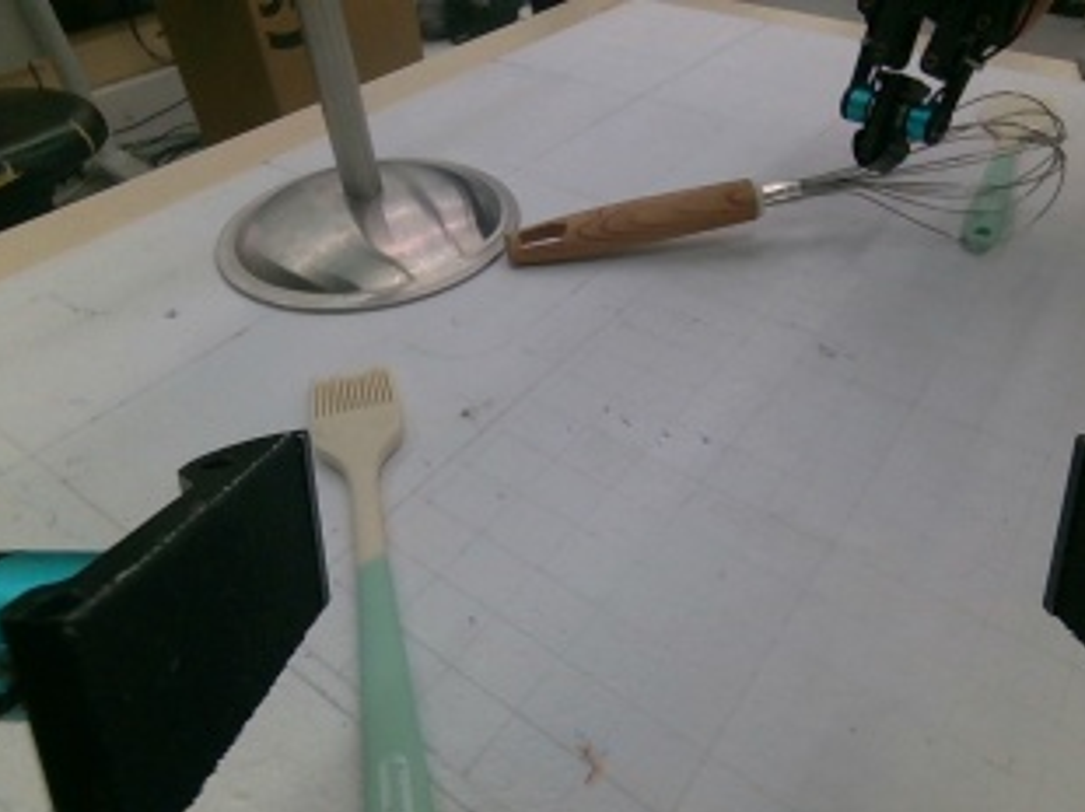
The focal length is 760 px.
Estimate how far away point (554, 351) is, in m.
0.312
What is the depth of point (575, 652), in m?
0.213
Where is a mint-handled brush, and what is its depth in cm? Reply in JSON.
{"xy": [355, 400], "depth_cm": 28.2}
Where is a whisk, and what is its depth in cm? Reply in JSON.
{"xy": [992, 169], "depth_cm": 42.0}
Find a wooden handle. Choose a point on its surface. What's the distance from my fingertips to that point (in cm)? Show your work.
Where the fingertips would meet: at (674, 470), depth ≈ 11.4 cm
Wooden handle: at (600, 232), depth ≈ 35.2 cm
Forward = object depth - fingertip depth = 35.2 - 11.4 = 23.8 cm
Right of the fingertips ≈ -1.4 cm
Down from the fingertips ≈ -9.4 cm
Distance = √(forward² + right² + down²) = √(23.8² + (-1.4)² + (-9.4)²) = 25.6 cm
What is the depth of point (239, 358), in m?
0.311
